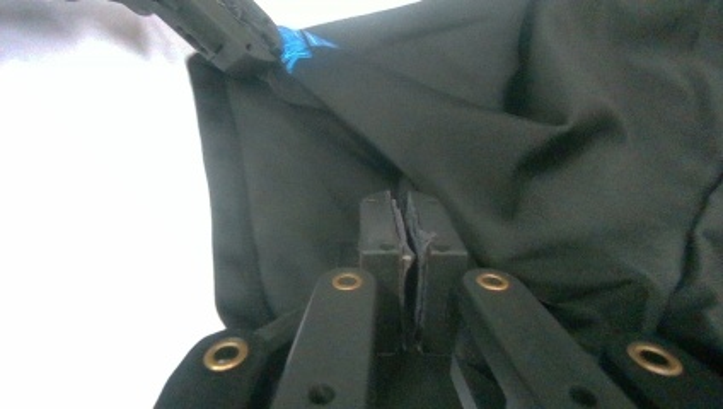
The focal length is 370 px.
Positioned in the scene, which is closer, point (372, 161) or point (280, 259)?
point (280, 259)

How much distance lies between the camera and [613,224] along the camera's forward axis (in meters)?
0.121

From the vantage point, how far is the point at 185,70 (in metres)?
0.189

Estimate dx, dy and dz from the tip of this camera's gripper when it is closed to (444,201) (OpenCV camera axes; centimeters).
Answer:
(2.1, -0.7, 2.0)

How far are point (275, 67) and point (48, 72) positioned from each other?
0.418ft

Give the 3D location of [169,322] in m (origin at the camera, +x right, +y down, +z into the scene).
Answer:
(-0.068, 0.042, 0.131)

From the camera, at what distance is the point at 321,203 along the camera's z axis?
0.152 meters

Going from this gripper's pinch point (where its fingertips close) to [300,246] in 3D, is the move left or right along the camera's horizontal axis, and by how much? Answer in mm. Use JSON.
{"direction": "left", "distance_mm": 31}

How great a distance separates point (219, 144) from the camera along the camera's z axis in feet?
0.542

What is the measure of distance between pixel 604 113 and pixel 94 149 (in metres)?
0.224

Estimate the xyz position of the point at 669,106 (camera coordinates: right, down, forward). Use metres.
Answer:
(0.137, -0.043, 0.164)

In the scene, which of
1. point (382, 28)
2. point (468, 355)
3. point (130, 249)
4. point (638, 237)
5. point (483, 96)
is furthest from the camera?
point (382, 28)

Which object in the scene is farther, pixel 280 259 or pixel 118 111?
pixel 118 111

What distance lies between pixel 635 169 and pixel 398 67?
113mm

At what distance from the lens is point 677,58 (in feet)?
0.581

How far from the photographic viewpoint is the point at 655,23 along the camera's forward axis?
0.184 meters

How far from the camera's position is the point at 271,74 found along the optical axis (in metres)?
0.163

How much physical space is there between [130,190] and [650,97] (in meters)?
0.233

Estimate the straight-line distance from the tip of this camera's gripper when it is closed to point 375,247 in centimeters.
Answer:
3.3

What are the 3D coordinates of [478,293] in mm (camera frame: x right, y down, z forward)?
(21, 16, 68)

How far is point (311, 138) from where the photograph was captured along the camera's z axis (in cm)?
16.4

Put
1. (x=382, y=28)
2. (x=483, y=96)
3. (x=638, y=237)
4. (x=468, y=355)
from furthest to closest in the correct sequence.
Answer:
(x=382, y=28), (x=483, y=96), (x=638, y=237), (x=468, y=355)

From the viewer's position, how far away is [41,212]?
0.500 ft

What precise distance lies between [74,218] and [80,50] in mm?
106

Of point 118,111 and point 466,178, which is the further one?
point 118,111

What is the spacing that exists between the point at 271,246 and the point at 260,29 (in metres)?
0.091

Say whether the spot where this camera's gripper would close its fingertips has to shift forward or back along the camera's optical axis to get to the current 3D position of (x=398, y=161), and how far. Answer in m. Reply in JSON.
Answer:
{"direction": "forward", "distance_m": 0.034}
